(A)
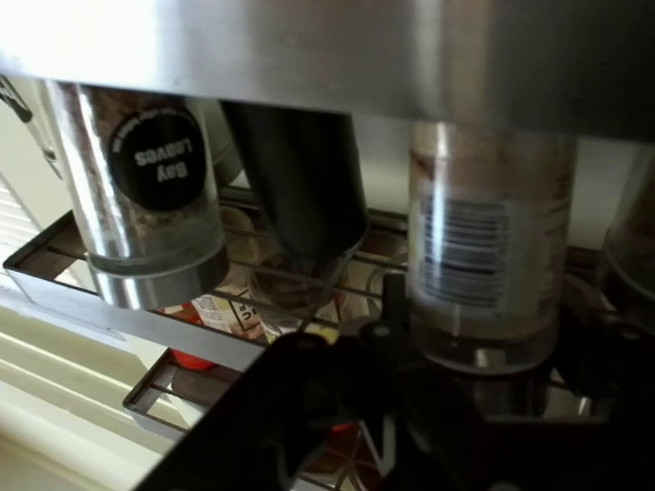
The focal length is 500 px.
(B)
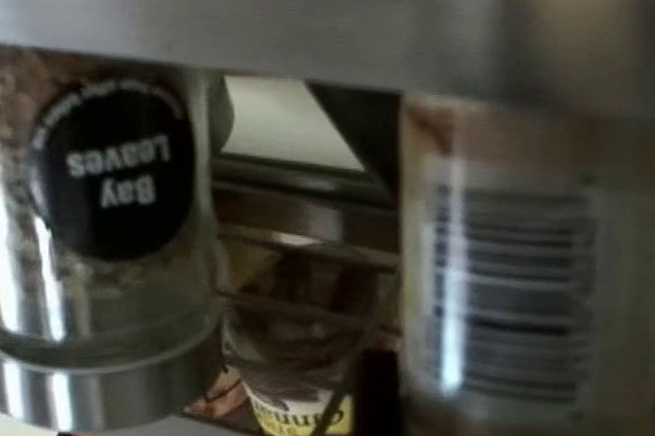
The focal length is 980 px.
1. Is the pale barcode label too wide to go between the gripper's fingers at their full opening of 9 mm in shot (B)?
Yes
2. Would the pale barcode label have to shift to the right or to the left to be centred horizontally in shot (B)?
left
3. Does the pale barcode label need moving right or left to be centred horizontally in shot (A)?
left
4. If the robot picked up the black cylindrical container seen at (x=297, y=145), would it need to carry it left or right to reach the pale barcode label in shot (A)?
right
